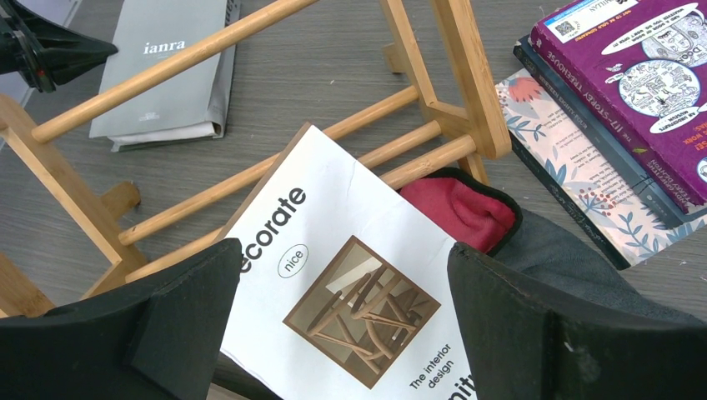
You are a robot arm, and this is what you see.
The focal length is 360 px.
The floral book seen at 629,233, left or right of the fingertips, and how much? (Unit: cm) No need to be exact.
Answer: Right: 23cm.
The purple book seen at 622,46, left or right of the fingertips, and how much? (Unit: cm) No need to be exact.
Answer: Right: 23cm.
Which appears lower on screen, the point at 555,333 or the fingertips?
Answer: The point at 555,333.
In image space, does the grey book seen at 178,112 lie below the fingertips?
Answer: No.
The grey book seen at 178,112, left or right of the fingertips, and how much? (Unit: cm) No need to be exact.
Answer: Left: 19cm.
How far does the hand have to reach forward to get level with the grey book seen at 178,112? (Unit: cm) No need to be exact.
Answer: Around 26cm.
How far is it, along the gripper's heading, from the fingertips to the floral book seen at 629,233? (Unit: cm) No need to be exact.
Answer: Around 8cm.
